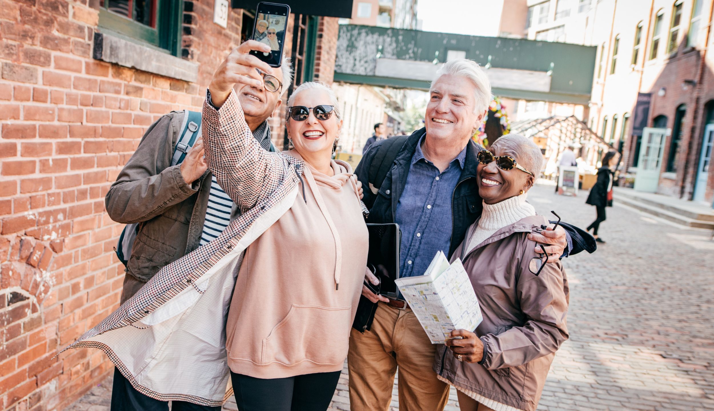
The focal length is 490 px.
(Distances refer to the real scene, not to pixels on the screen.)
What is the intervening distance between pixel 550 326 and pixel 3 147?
255cm

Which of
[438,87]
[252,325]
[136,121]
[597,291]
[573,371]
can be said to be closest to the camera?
[252,325]

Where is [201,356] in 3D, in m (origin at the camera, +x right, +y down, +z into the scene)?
(-0.59, 0.58, 1.86)

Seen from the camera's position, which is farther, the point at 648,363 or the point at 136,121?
the point at 648,363

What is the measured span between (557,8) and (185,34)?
47449mm

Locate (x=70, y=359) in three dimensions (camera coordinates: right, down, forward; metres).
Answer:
(-1.73, 0.93, 2.93)

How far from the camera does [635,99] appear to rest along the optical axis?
2255cm

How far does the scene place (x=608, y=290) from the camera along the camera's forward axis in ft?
23.2

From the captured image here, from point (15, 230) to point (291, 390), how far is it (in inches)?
64.0

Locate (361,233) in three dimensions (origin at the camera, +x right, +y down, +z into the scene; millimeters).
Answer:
(17, 113, 2002)

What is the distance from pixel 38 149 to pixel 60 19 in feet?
2.23

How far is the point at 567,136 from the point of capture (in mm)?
26156

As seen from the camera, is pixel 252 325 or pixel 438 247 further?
pixel 438 247

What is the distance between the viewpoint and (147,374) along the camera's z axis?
184 cm

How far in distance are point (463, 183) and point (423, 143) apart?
1.03ft

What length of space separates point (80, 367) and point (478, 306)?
254cm

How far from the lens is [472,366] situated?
6.75 ft

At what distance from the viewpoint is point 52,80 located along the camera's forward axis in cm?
251

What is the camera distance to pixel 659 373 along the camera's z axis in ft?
14.8

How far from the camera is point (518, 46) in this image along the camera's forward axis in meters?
15.5

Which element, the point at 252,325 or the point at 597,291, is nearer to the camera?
the point at 252,325

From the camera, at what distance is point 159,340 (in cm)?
180

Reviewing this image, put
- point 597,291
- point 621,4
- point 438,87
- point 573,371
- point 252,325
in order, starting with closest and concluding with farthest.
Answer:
point 252,325
point 438,87
point 573,371
point 597,291
point 621,4
